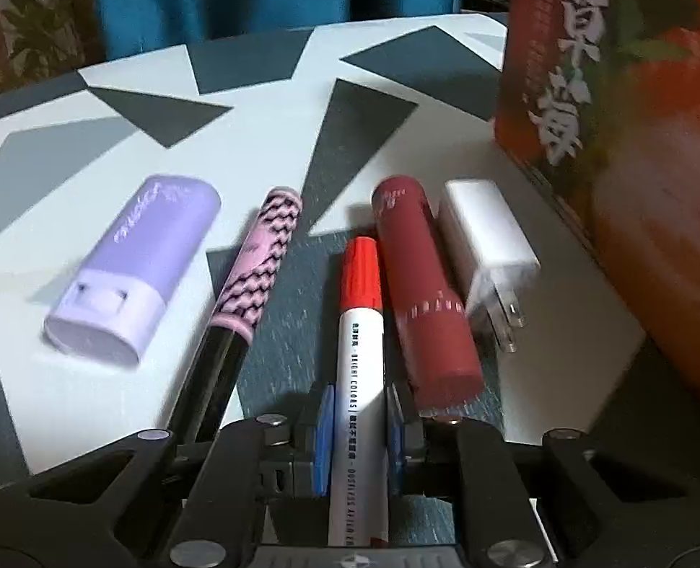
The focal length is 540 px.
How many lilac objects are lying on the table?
There is one lilac object on the table.

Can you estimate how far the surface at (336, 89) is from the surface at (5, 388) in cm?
24 cm

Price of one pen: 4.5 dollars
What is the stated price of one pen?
The stated price of one pen is 4.5 dollars.

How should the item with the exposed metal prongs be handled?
It should be held by its plastic body, taking care not to bend the prongs.

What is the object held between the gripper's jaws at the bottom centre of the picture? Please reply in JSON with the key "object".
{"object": "marker"}

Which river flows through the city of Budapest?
The Danube

